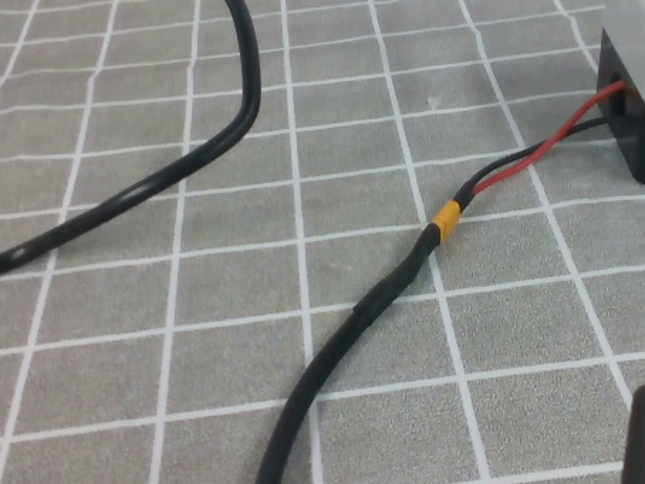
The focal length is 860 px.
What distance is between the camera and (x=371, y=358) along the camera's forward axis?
28.7cm

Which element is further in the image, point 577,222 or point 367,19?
point 367,19

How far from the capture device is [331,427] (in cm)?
26.8

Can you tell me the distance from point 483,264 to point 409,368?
0.056 m

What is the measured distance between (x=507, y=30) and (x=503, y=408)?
0.799 ft

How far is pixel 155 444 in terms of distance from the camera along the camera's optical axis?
0.892ft

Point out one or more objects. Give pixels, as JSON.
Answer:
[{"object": "yellow band", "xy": [445, 217]}]

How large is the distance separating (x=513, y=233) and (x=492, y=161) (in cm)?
4.8

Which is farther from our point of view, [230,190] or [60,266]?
[230,190]

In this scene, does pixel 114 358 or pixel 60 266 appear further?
pixel 60 266

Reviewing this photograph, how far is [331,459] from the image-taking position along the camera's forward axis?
259 mm

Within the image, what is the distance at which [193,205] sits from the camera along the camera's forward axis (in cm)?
36.4

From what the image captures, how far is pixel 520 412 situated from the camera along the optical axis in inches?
10.36

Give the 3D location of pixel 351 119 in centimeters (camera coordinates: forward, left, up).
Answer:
(39.8, -1.3, 5.6)

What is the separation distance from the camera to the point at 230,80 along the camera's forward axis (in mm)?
438

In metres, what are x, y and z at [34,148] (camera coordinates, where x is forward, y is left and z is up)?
(0.412, 0.134, 0.044)

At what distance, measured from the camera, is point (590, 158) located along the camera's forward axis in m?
0.355
